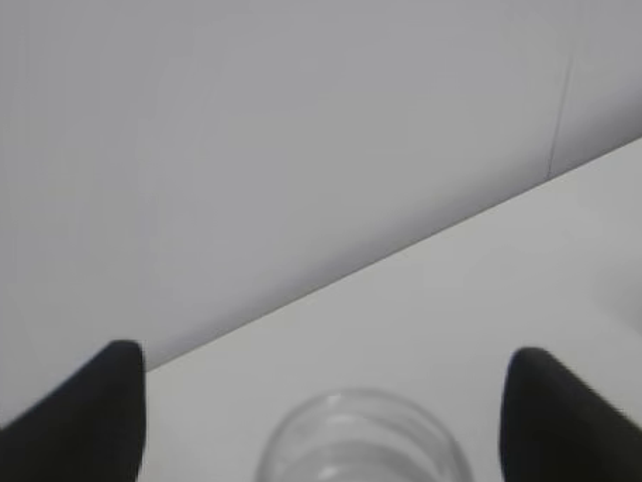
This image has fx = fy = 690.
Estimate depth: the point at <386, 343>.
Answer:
It's roughly 368 millimetres from the lens.
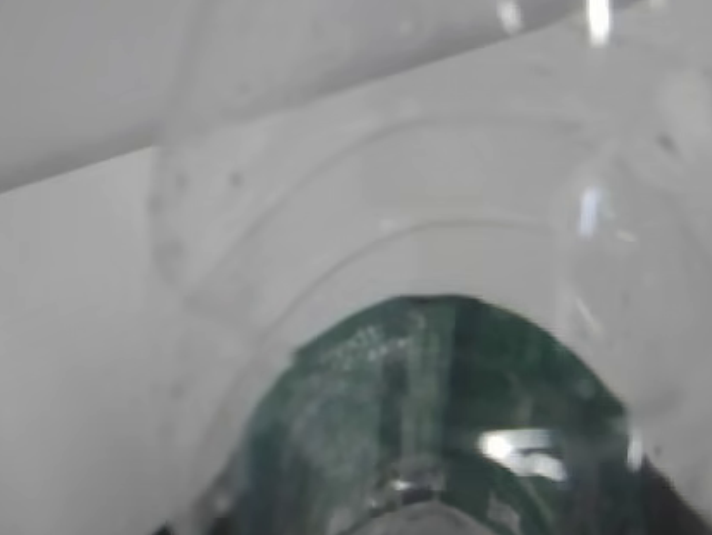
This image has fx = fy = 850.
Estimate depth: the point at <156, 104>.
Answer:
It's roughly 292 millimetres from the lens.
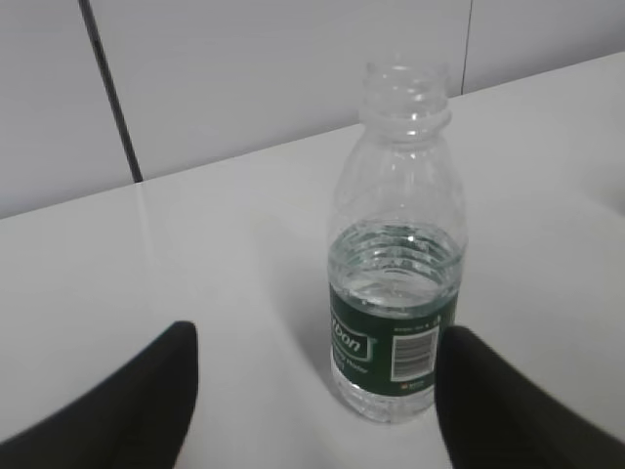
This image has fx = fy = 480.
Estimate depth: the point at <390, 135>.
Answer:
It's roughly 174 millimetres from the lens.
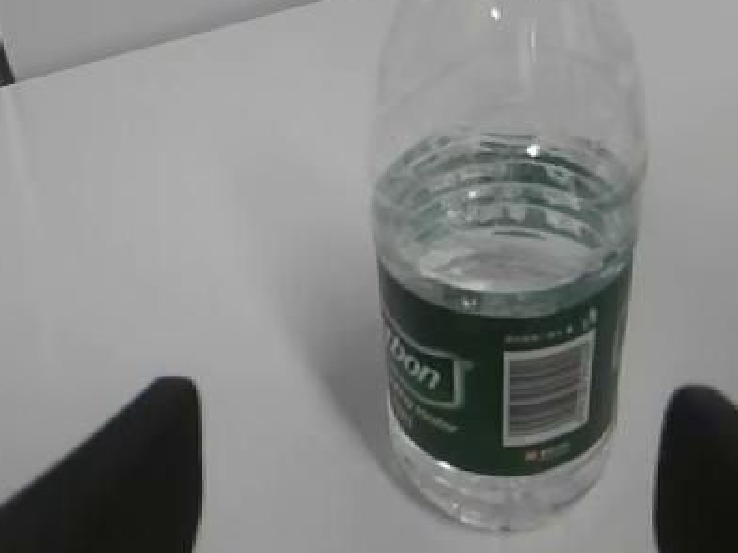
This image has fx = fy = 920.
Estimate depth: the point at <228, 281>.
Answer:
It's roughly 324 millimetres from the lens.
